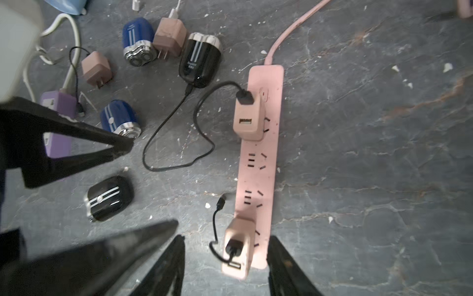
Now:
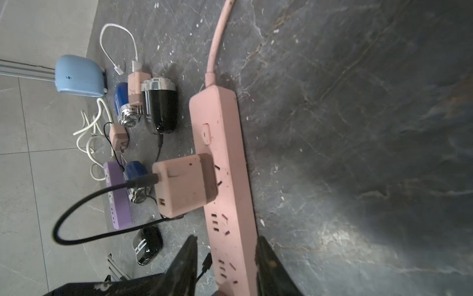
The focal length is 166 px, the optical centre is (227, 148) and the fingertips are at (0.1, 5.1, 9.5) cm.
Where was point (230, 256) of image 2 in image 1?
[260, 185]
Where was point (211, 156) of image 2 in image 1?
[264, 110]
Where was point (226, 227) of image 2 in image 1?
[263, 163]
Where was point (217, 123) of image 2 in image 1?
[277, 89]
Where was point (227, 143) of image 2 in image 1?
[281, 105]
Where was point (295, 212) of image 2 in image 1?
[306, 162]
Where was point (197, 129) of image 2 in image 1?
[255, 88]
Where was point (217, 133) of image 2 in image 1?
[275, 96]
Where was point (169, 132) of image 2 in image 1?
[199, 86]
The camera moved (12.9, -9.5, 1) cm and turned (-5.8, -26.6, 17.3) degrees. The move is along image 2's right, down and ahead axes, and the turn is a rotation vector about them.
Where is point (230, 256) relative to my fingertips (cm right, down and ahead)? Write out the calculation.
Match in image 1: (260, 185)
Lens distortion: small
Corrected for the turn = (260, 185) rotated by (5.8, 26.6, -17.3) degrees = (364, 147)
Disparity in x = 364 − 230 = 134 px
Pixels from centre = 364 − 227 = 137 px
Depth = (focal length × move right − pixels from centre × move ahead) ÷ disparity = (166 × 12.9 − 137 × 1) ÷ 134 = (2141.4 − 137) ÷ 134 = 2004.4 ÷ 134 = 15.0 cm
Right of the camera ≈ 0.2 cm
Down from the camera ≈ 9.2 cm
From the fingertips = (right, down, depth) − fingertips = (0.2, 9.2, 15.0) − (0.1, 5.1, 9.5) = (0.1, 4.1, 5.5) cm
Would closing now pinch that exact spot? no
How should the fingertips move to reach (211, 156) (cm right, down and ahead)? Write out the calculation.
Match in image 1: (264, 110)
Lens distortion: small
Corrected for the turn = (264, 110) rotated by (5.8, 26.6, -17.3) degrees = (342, 55)
Disparity in x = 342 − 211 = 131 px
Pixels from centre = 342 − 227 = 115 px
Depth = (focal length × move right − pixels from centre × move ahead) ÷ disparity = (166 × 12.9 − 115 × 1) ÷ 131 = (2141.4 − 115) ÷ 131 = 2026.4 ÷ 131 = 15.5 cm
Right of the camera = (x − centre x) × depth ÷ focal length = (211 − 227) × 15.5 ÷ 166 = -1.5 cm
Down from the camera = (y − centre y) × depth ÷ focal length = (156 − 148) × 15.5 ÷ 166 = 0.7 cm
From the fingertips = (right, down, depth) − fingertips = (-1.5, 0.7, 15.5) − (0.1, 5.1, 9.5) = (-1.6, -4.4, 6.0) cm
Would closing now pinch that exact spot? no
